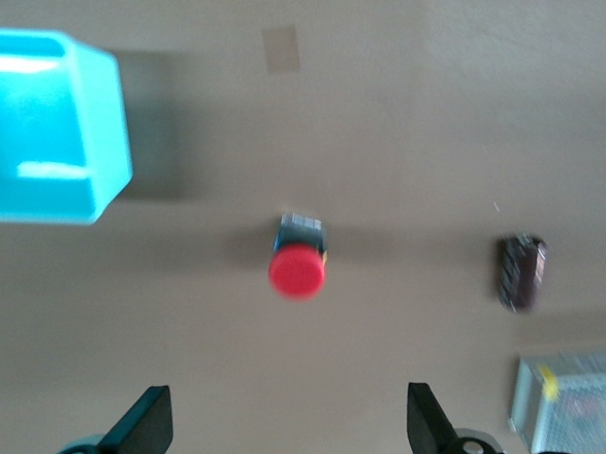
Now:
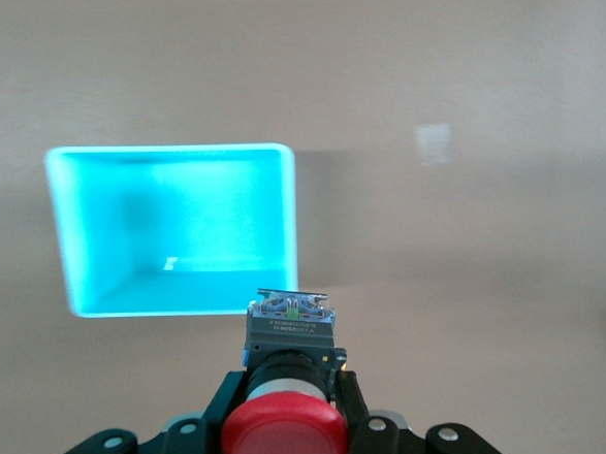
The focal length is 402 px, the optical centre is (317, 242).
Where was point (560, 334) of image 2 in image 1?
[418, 263]
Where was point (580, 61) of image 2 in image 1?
out of view
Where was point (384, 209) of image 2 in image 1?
[230, 122]
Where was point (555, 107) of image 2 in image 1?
[418, 15]
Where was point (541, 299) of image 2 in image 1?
[399, 227]
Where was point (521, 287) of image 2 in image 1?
[379, 213]
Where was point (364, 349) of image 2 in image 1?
[219, 266]
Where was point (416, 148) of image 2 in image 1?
[262, 53]
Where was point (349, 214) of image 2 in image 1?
[193, 124]
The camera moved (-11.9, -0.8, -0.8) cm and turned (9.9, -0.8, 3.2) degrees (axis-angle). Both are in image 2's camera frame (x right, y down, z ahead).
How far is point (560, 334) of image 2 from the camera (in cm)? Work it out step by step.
Match in image 1: (418, 263)
Lens distortion: small
Without the rotation = (418, 263) rotated by (-9.9, 0.8, -3.2) degrees = (429, 328)
Parallax in x = 429 - 560 = -131 px
Pixels from centre = 429 - 317 = 112 px
Depth = (focal length * move right - pixels from centre * move ahead) / parallax = (402 * (-11.9) - 112 * (-0.8)) / (-131) = (-4783.8 - (-89.6)) / (-131) = -4694.2 / (-131) = 35.8 cm
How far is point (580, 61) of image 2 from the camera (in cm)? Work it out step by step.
Match in image 1: out of view, so can't triangulate
Depth ~ 30.2 cm
